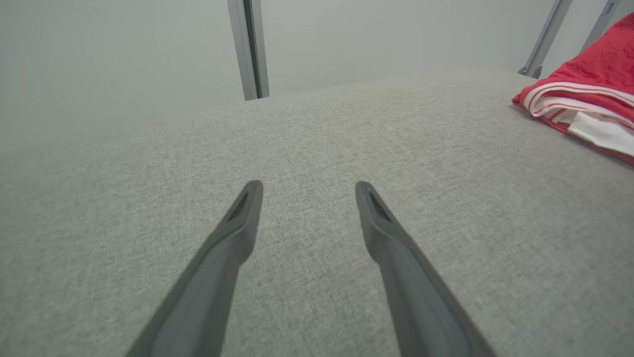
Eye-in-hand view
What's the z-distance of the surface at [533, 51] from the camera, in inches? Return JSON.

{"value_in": 35.4}

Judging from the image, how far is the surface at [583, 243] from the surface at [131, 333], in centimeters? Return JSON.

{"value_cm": 23.2}

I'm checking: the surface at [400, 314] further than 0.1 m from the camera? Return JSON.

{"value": false}

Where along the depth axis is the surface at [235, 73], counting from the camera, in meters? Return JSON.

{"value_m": 0.549}

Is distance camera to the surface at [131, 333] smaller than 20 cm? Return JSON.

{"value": true}

